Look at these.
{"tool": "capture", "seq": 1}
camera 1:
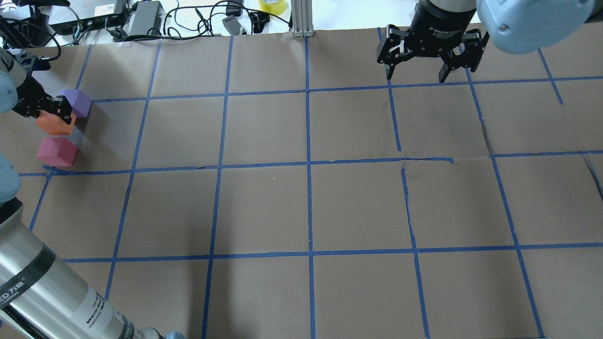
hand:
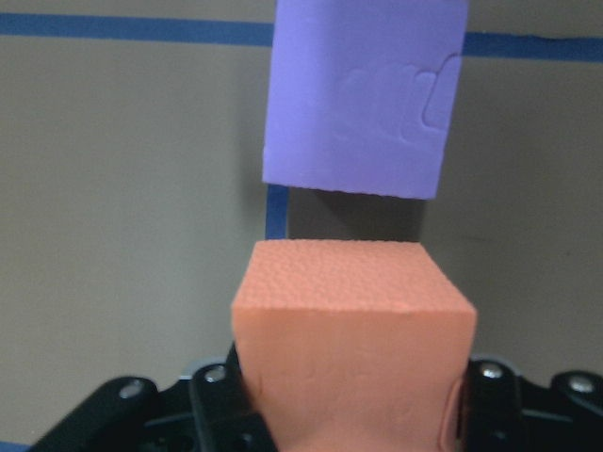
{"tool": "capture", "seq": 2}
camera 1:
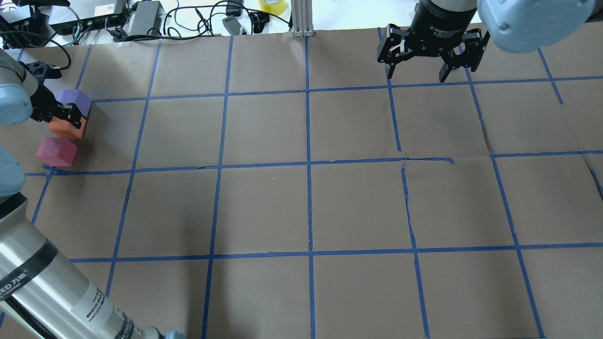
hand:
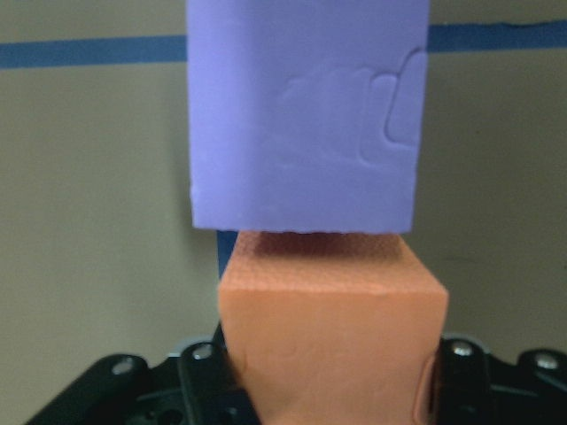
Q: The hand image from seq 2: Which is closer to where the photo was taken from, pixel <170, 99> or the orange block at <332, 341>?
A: It's the orange block at <332, 341>.
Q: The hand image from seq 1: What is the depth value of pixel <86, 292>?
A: About 22.9 cm.
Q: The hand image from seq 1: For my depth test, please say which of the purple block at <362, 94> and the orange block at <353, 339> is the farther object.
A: The purple block is more distant.
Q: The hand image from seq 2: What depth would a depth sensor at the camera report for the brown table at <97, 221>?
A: About 17.5 cm.
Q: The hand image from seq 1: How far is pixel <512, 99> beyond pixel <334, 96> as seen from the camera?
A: Just about 5.3 cm.
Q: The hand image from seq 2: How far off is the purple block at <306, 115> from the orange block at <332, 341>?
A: Roughly 5.6 cm in a straight line.
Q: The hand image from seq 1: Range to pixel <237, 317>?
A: About 10.4 cm.
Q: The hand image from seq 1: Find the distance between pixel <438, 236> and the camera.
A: Approximately 20.4 cm.
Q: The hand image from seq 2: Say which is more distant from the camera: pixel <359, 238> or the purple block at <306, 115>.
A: It would be pixel <359, 238>.
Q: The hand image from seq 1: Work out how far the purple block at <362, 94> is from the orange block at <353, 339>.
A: 7.3 cm
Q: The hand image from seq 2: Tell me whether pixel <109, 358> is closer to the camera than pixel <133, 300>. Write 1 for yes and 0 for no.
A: 1
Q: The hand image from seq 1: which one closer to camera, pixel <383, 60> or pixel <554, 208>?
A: Pixel <383, 60>.
